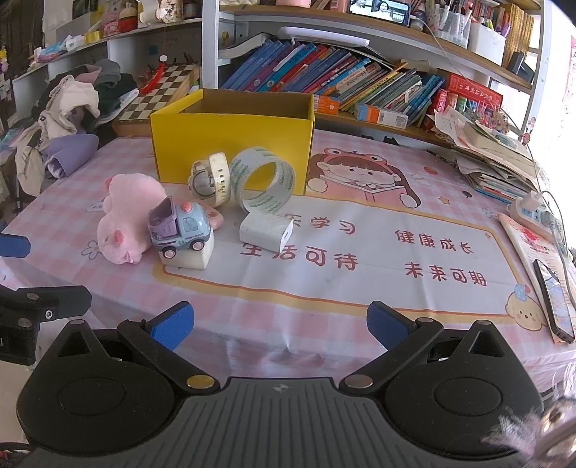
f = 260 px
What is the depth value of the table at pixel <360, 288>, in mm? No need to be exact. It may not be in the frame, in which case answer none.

271 mm

